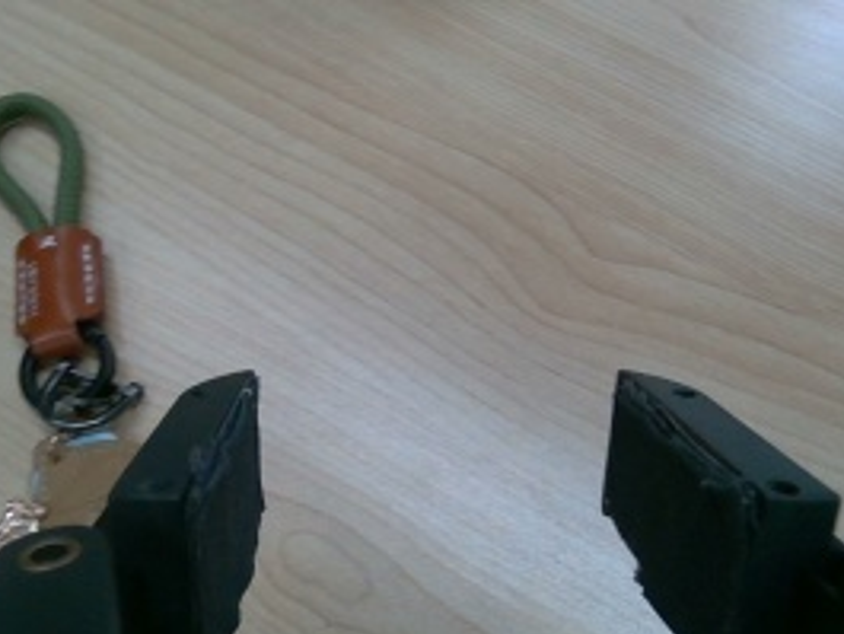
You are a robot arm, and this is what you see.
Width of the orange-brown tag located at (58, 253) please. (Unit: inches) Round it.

Close to 1 in.

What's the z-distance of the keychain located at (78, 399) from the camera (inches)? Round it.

7 in from the camera.

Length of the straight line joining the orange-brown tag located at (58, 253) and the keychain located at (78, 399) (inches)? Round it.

About 2 in.

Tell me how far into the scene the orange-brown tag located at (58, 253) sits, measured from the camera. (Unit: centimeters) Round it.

I'd say 20 cm.

